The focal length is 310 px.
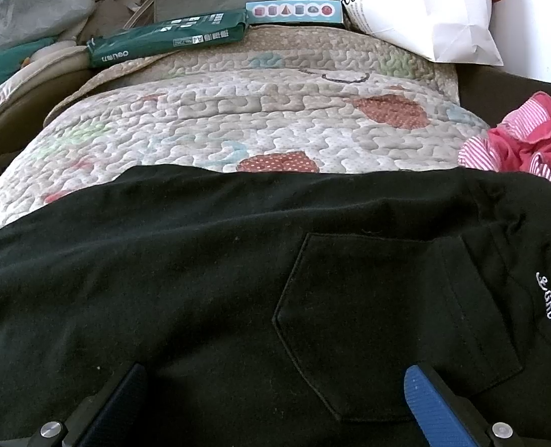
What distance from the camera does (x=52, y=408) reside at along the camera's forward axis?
79mm

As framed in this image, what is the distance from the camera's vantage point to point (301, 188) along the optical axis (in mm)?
172

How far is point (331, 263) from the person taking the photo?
0.128m

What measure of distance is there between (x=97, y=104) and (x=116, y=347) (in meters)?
0.424

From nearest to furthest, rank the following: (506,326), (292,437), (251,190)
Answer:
(292,437), (506,326), (251,190)

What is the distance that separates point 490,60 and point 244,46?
44.8 cm

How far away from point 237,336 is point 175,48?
573mm

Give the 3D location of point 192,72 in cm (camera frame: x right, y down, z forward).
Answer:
(-15.3, -28.9, 52.2)

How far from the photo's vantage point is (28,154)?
0.966 feet

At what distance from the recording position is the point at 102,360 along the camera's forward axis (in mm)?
96

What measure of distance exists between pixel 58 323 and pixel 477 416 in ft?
0.524

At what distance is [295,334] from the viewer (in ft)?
0.350

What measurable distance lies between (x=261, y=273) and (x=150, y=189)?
3.77 inches

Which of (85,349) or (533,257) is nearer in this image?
(85,349)

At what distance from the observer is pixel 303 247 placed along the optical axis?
0.431 ft

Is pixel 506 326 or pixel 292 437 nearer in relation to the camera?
pixel 292 437

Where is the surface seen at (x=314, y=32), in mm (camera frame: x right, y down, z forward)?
(76, -392, 542)

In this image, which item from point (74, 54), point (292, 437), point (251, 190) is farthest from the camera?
point (74, 54)

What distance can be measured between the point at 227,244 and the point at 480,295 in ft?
0.377

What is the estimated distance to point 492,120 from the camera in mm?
391

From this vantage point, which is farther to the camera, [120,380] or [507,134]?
[507,134]

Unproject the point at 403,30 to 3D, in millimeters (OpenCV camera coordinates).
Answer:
(226, -364, 452)

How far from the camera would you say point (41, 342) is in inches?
3.89
